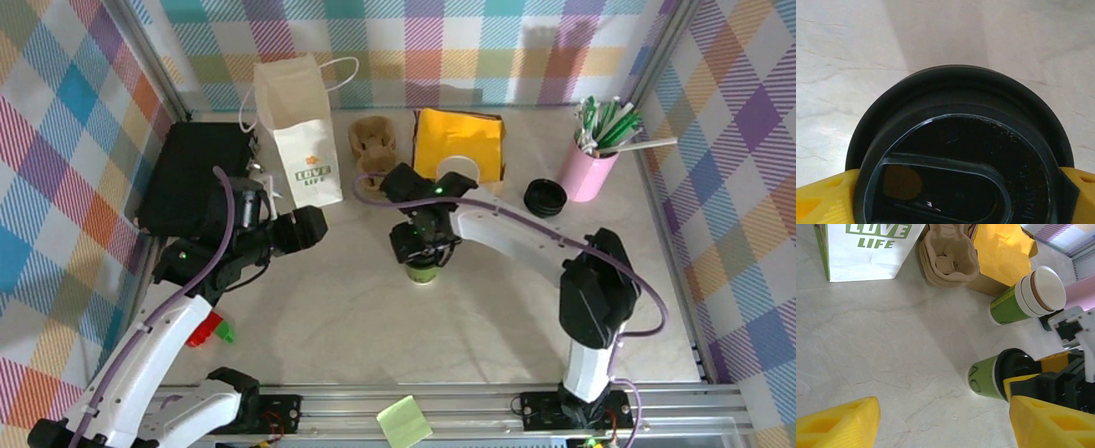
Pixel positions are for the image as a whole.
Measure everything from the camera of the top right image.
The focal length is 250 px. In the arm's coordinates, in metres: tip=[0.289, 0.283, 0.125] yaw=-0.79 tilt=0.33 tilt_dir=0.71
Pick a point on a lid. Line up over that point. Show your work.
Lid: at (960, 146)
Going straight down, the gripper lands at: (961, 183)
Gap right in the picture ~ 0.000 m
Gap up in the picture ~ 0.018 m
Picture right, in the arm's axes = (cos(yaw), sin(yaw)) = (cos(-0.79), sin(-0.79)) = (0.704, -0.710)
Picture up, in the arm's axes = (-sin(yaw), cos(yaw)) = (0.710, 0.704)
Move = gap right * picture right + gap up * picture up = 0.000 * (0.704, -0.710) + 0.018 * (0.710, 0.704) = (0.013, 0.013) m
Target = tip + move = (0.289, 0.283) + (0.013, 0.013) = (0.302, 0.296) m
Distance to move = sqrt(0.013**2 + 0.013**2) = 0.018 m
Lined up before the move (within 0.02 m)? 0.018 < 0.02, so yes
